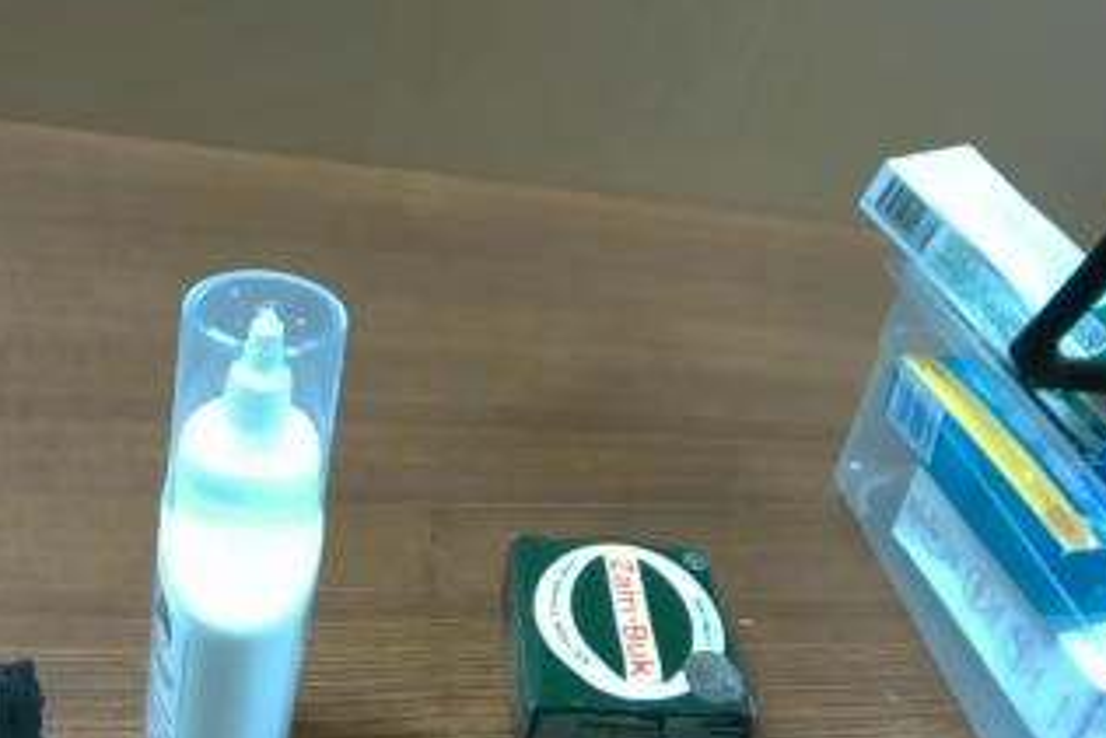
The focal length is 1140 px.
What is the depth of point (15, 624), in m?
0.30
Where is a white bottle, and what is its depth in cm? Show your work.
Position in the image: (243, 487)
Opposite edges: (160, 583), (310, 599)
Apparent span = sqrt((310 - 160)**2 + (599 - 583)**2) = 151 px
Actual span ~ 2.7 cm
Distance = focal length * actual span / apparent span = 1140 * 2.7 / 151 = 20.4 cm
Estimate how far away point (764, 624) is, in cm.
37.2
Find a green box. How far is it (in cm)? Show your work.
Position in the image: (635, 701)
Opposite edges: (508, 650), (735, 661)
Apparent span = sqrt((735 - 508)**2 + (661 - 650)**2) = 227 px
Actual span ~ 6.3 cm
Distance = focal length * actual span / apparent span = 1140 * 6.3 / 227 = 31.6 cm
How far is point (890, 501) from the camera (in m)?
0.41
